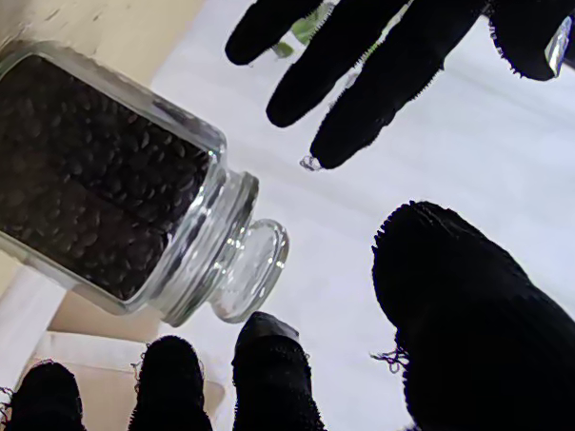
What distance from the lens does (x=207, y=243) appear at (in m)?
0.254

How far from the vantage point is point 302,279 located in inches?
28.30

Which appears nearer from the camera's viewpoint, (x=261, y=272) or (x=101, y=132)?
(x=101, y=132)

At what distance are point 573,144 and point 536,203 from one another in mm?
216

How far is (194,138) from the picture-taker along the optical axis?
0.825ft

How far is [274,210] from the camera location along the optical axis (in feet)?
2.505

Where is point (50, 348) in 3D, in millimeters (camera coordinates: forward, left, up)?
(546, 262, -151)

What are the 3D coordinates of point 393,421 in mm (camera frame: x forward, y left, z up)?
(670, -116, -239)

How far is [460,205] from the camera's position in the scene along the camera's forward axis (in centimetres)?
92.5

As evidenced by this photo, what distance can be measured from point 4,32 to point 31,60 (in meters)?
0.018

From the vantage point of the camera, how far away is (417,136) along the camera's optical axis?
38.68 inches

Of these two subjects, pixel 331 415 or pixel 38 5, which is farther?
pixel 331 415

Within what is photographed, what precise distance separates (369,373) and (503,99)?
27.48 inches

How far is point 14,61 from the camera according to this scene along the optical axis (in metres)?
0.224

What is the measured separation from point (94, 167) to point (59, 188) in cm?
1.9

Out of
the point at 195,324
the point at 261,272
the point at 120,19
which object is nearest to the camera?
the point at 261,272

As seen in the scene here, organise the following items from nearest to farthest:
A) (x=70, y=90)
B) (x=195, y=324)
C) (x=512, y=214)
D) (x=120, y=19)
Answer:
(x=70, y=90) < (x=120, y=19) < (x=195, y=324) < (x=512, y=214)

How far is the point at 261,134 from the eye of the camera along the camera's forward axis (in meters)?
0.836

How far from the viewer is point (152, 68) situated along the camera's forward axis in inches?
28.97

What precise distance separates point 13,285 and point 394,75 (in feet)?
1.706

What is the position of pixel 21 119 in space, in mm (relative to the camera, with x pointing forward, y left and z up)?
(217, 121, 44)

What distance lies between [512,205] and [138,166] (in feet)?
2.806
